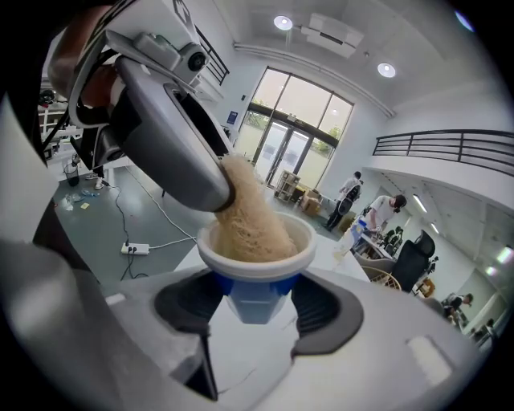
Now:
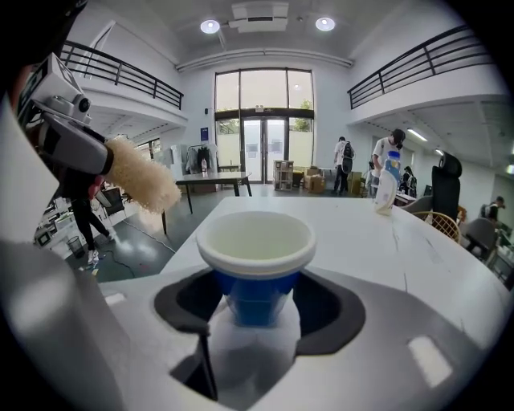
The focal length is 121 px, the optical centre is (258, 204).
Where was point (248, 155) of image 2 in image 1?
[263, 154]
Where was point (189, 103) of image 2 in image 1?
[230, 82]
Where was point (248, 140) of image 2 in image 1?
[269, 140]
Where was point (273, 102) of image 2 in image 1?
[306, 116]
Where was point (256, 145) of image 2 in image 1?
[274, 149]
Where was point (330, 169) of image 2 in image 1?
[329, 199]
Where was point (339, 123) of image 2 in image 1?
[356, 162]
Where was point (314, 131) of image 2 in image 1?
[331, 159]
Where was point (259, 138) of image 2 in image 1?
[280, 144]
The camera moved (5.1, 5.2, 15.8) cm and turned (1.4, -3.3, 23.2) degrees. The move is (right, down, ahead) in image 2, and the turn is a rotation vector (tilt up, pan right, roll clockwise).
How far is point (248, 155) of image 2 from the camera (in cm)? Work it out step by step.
In image 1: (263, 154)
Lens distortion: small
Without the rotation = (263, 154) rotated by (-1.4, 3.3, -23.2) degrees = (250, 158)
Parallax in y = 158 - 155 = 3 px, too small to triangulate
Depth: about 393.7 cm
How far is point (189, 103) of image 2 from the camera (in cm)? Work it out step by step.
In image 1: (230, 82)
Lens distortion: too large to triangulate
Depth: about 316.8 cm
